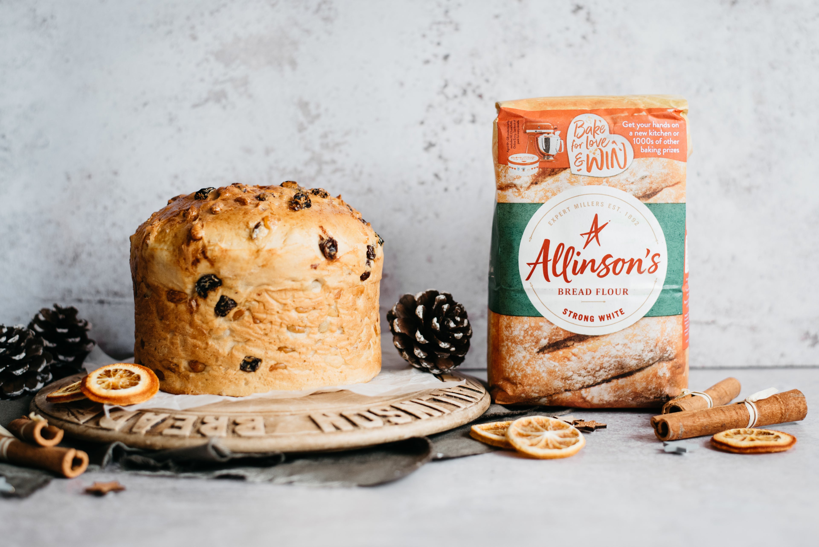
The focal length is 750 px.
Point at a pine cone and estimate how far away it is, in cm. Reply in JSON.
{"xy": [430, 330], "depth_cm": 54.3}
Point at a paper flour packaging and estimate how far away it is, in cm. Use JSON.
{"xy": [590, 253], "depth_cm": 50.7}
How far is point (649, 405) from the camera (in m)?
0.52
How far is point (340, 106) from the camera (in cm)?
63.3
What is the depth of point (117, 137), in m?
0.63
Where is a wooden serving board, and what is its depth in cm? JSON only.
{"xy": [273, 419], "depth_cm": 43.4}
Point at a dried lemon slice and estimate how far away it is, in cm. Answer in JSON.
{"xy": [752, 440], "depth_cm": 44.2}
